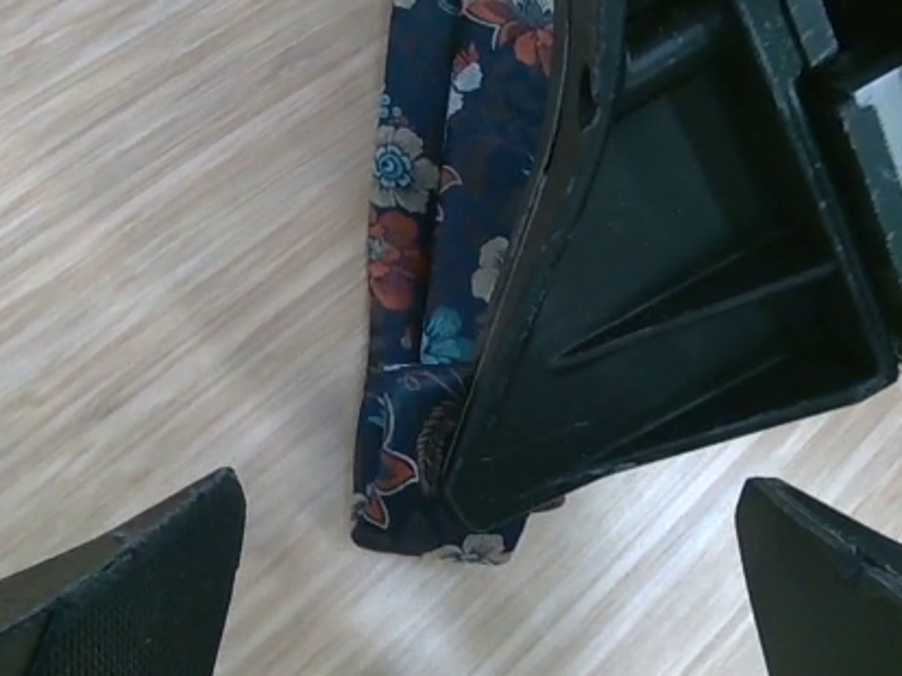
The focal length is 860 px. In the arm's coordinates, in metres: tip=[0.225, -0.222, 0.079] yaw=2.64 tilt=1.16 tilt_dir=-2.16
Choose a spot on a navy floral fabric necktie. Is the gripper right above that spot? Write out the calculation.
Navy floral fabric necktie: pixel (467, 66)
Spot straight below the gripper: (492, 494)
Error right in the picture ≈ 0.001 m
Error up in the picture ≈ 0.119 m
Picture right, in the arm's axes = (cos(yaw), sin(yaw)) = (cos(2.64), sin(2.64)) = (-0.877, 0.481)
Picture up, in the arm's axes = (-sin(yaw), cos(yaw)) = (-0.481, -0.877)
Move = error right · picture right + error up · picture up = 0.001 · (-0.877, 0.481) + 0.119 · (-0.481, -0.877) = (-0.058, -0.104) m
New position = tip + move = (0.225, -0.222) + (-0.058, -0.104) = (0.167, -0.326) m
Distance to move = √((-0.058)² + (-0.104)²) = 0.119 m
Lined up (within 0.02 m)? 0.119 ≥ 0.02, so no
